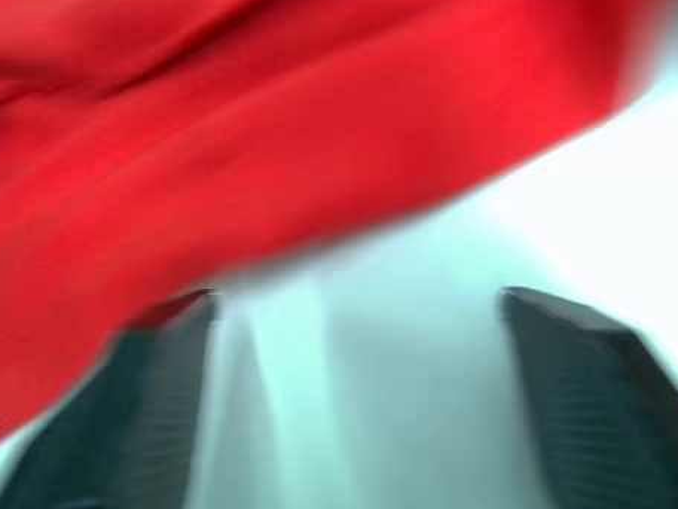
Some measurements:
From the camera, how far is the spot at pixel (301,401) (cm)? No need to be exact. Reply in plain English.
Seen from the camera, the spot at pixel (301,401) lies at a depth of 11 cm.
Give me the range from the camera to the spot at pixel (237,46). In cm, please. No need to be exact. Reply in plain English.
The range from the camera to the spot at pixel (237,46) is 14 cm.
distance from camera to the spot at pixel (159,21) (cm)? No need to be exact. Reply in plain English.
The camera sees the spot at pixel (159,21) at a depth of 14 cm.
